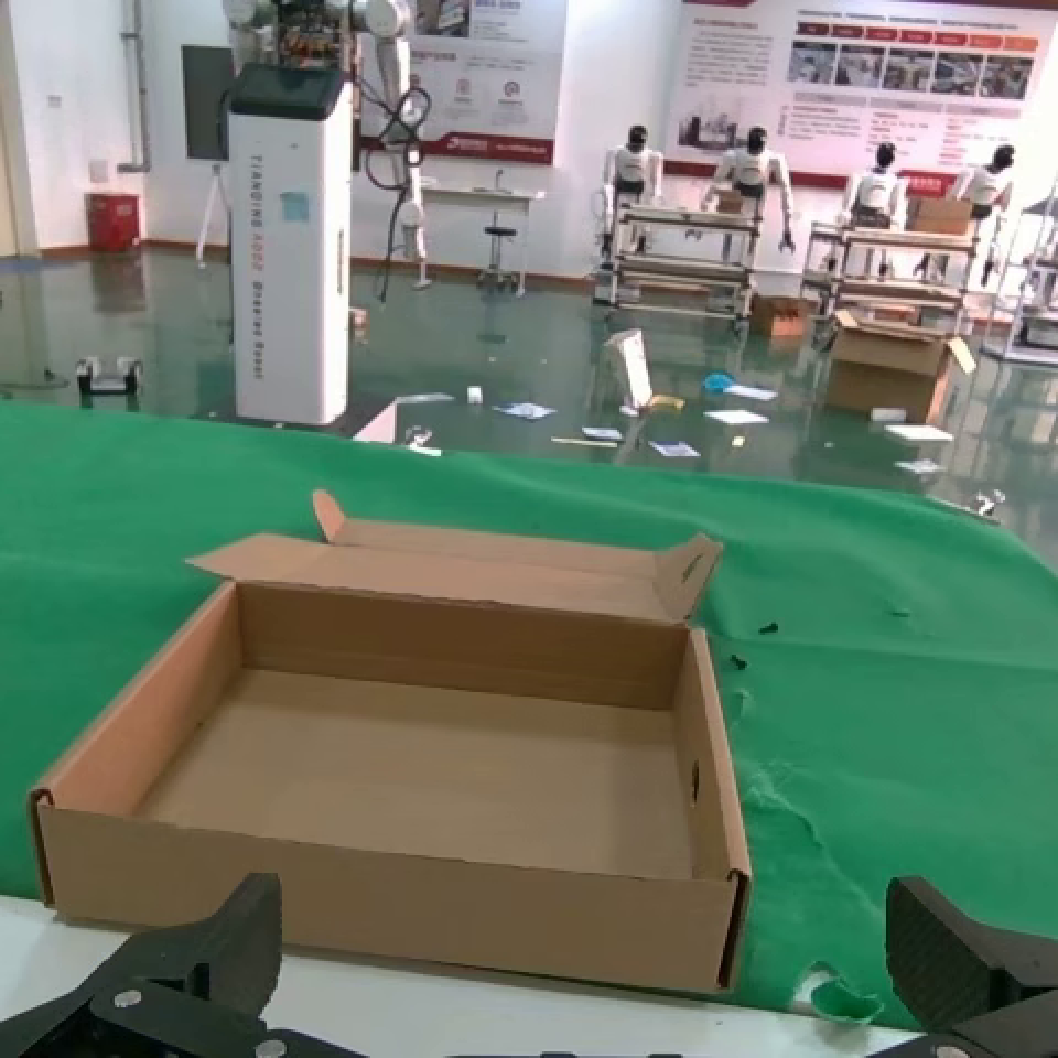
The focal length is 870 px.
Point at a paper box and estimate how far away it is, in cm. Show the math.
Pixel: (931, 214)
Edge pixels: (909, 217), (970, 217)
Size in pixels = 970 - 909 = 61 px
Real size: about 41.8 cm
Depth = focal length * real size / size in pixels = 870 * 41.8 / 61 = 596.2 cm
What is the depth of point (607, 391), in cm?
444.2
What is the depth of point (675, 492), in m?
0.78
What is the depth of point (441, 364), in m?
4.67
